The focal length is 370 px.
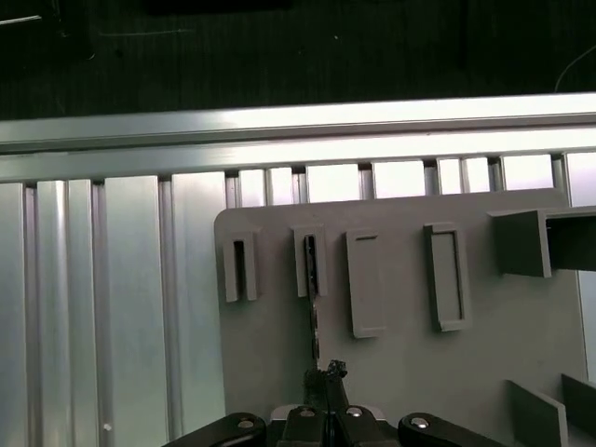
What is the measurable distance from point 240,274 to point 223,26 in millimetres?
1059

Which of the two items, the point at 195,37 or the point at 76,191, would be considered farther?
the point at 195,37

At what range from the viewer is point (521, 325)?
0.211m

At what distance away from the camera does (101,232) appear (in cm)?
21.5

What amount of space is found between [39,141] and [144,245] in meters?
0.087

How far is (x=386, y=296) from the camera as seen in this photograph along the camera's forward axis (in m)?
0.210

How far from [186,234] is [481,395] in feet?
0.633

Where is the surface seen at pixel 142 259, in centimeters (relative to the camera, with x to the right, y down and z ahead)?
(-8.9, 1.8, 21.3)

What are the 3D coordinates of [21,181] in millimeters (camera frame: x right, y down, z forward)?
(-161, -28, 213)

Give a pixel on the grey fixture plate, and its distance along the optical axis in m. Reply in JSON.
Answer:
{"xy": [400, 372], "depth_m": 0.208}

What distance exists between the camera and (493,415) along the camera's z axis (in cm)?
20.8

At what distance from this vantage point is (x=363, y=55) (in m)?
1.059

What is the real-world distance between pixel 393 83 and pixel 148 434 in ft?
3.504

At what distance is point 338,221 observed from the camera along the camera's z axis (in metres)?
0.211

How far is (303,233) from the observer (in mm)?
190

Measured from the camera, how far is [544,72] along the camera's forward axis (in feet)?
3.549

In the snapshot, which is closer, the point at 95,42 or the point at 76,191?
the point at 76,191
